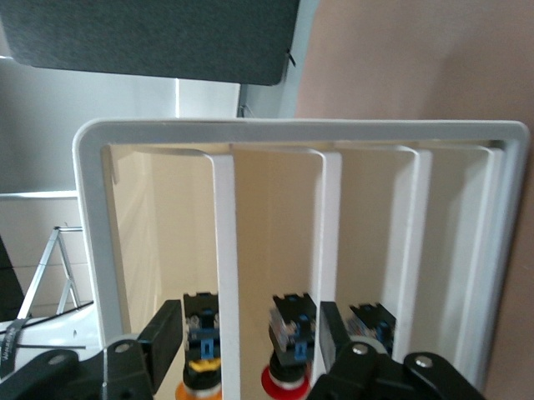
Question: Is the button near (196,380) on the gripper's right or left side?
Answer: Left

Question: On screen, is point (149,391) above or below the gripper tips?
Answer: Below

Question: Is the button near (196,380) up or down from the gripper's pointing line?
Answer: Down

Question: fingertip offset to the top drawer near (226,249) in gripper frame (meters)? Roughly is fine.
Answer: Left by 0.01m, then up by 0.03m, then forward by 0.03m

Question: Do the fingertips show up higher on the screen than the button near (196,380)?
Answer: Yes

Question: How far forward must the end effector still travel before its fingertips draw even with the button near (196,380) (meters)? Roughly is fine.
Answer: 0.06m

